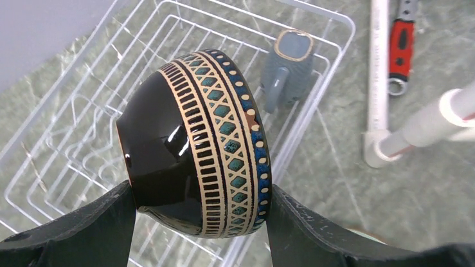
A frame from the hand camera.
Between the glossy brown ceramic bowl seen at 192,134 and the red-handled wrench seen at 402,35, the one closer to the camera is the glossy brown ceramic bowl.
